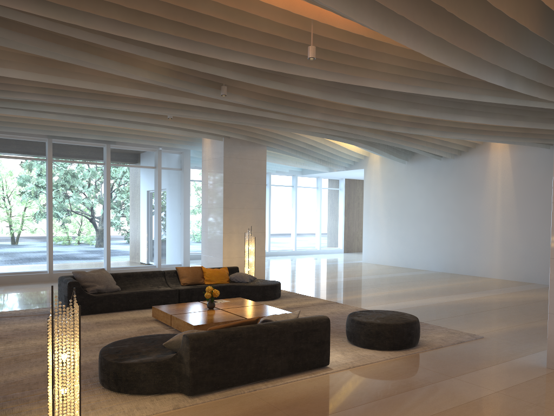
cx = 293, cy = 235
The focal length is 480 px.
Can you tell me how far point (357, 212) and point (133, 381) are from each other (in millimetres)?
19375

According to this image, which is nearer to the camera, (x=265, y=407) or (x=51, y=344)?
(x=51, y=344)

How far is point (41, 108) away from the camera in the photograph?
8.53m

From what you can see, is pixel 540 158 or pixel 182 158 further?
pixel 182 158

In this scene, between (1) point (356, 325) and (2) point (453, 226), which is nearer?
(1) point (356, 325)

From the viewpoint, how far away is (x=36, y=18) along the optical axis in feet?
15.4

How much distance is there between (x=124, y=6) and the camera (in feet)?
15.6

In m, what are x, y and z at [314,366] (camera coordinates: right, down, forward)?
(0.22, 1.41, 5.17)

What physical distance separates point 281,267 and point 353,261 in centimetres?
382

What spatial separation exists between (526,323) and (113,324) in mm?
6530

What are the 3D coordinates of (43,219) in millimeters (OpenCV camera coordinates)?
(-6226, -413, 11919)

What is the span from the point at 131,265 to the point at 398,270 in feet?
27.0

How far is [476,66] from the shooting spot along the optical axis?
20.2 feet

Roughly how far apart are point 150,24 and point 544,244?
11303 mm

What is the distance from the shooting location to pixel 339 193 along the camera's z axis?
22638mm

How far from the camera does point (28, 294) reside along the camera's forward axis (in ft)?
32.4

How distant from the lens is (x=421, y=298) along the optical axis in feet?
33.0

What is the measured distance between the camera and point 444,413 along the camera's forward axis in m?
4.14

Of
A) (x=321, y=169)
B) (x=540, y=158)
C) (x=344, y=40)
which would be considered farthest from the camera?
(x=321, y=169)

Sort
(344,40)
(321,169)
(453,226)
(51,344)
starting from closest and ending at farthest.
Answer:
(51,344)
(344,40)
(453,226)
(321,169)

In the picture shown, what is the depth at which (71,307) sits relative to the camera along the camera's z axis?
3.43m

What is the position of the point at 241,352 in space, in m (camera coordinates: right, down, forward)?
(-0.50, 1.13, 4.63)

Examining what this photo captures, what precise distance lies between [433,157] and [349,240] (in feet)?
29.2
